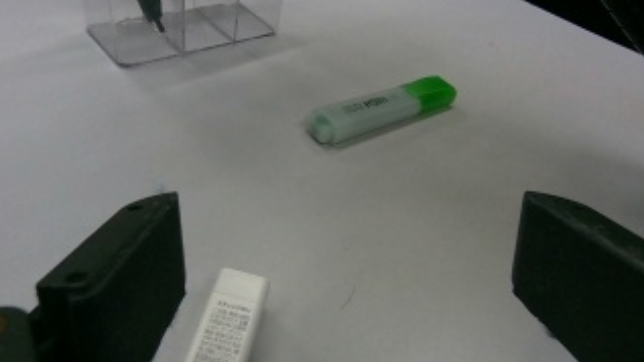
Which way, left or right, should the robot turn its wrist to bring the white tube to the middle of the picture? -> left
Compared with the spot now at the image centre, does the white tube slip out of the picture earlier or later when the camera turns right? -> earlier
